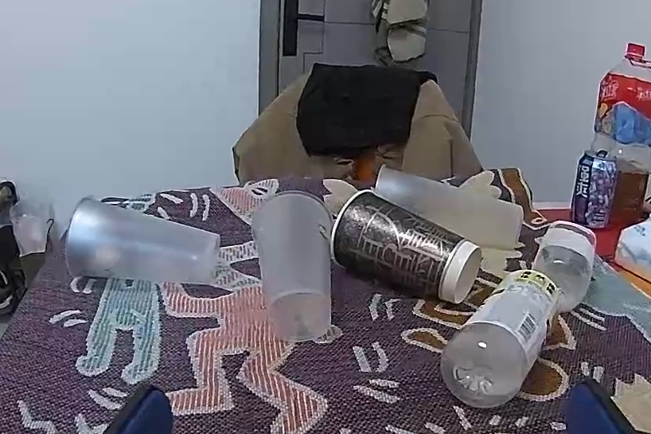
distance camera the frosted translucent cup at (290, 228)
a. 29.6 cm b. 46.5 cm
b.
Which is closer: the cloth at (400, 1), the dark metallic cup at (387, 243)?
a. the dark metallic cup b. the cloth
a.
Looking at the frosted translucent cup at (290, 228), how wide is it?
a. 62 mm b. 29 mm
a.
